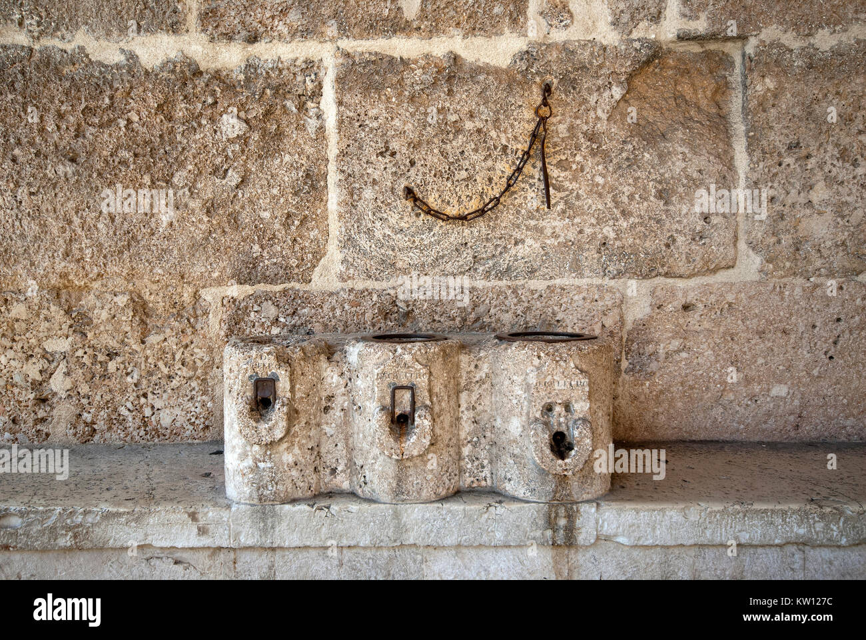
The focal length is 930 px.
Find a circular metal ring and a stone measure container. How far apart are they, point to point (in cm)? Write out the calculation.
Circular metal ring: pixel (544, 337), depth ≈ 241.4 cm
Stone measure container: pixel (418, 415), depth ≈ 221.7 cm
Offset across the image ≈ 37.2 cm
Depth offset = 241.4 − 221.7 = 19.7 cm
Distance = √(offset across the image² + depth offset²) = √(37.2² + 19.7²) = 42.1 cm
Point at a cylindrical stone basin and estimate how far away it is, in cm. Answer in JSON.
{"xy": [551, 415], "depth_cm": 223.4}
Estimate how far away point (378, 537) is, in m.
2.259
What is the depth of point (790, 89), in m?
2.637
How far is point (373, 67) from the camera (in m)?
2.624
